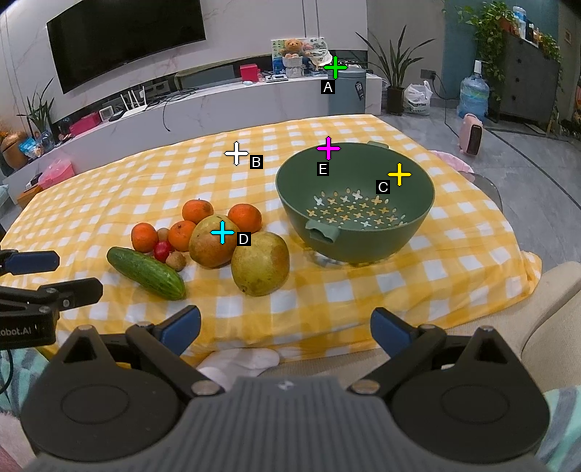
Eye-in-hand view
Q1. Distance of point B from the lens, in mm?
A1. Somewhere near 577 mm.

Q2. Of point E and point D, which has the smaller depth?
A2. Point D, by the look of it.

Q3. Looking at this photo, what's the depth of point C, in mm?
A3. Estimated at 360 mm.

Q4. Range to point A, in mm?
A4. Point A sits about 1485 mm away.

